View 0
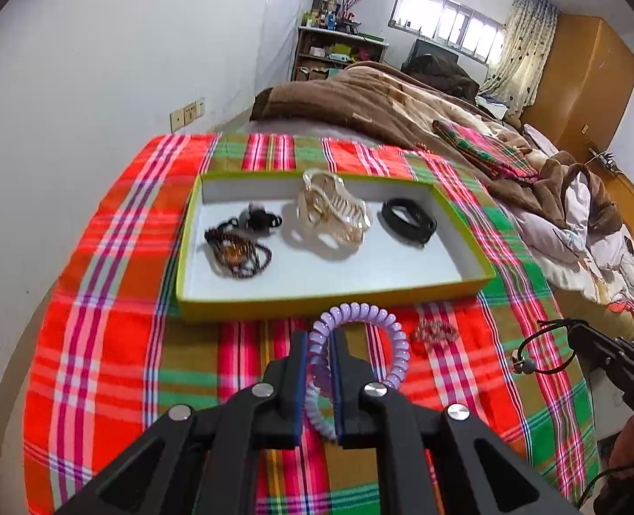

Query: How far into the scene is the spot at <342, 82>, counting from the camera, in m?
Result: 0.628m or so.
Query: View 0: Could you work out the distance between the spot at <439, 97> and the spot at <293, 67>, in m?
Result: Estimated: 1.260m.
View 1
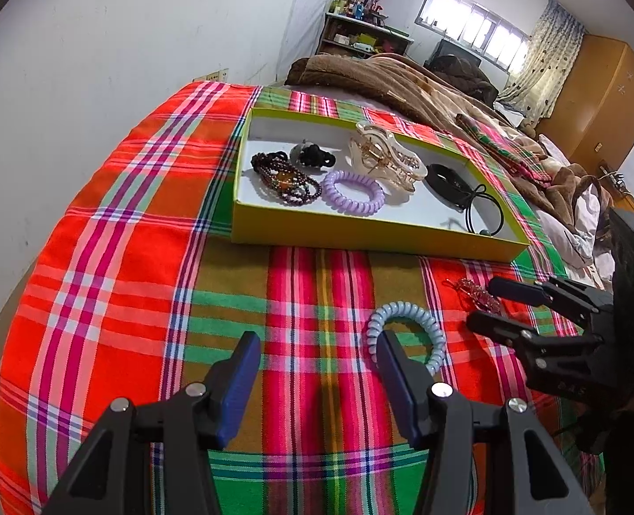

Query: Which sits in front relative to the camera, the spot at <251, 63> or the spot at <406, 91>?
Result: the spot at <406, 91>
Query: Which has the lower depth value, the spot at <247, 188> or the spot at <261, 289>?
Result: Looks like the spot at <261, 289>.
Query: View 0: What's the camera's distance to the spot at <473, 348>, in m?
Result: Roughly 0.206m from the viewpoint.
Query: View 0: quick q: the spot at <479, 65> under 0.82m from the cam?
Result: No.
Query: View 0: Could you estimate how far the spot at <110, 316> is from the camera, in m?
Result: Depth: 0.163m.
